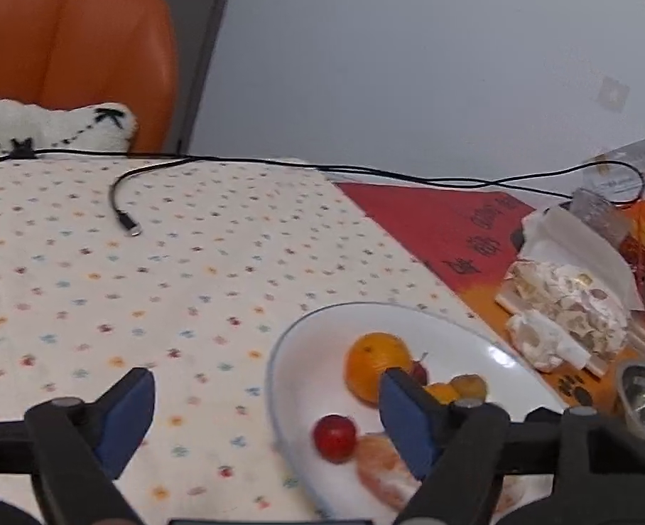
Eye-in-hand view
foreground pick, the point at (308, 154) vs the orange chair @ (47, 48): The orange chair @ (47, 48)
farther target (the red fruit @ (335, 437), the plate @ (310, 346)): The plate
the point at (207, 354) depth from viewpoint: 0.32 metres
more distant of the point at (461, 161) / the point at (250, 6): The point at (250, 6)
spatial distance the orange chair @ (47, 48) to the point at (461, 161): 0.82 metres
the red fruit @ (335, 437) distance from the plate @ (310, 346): 0.06 metres
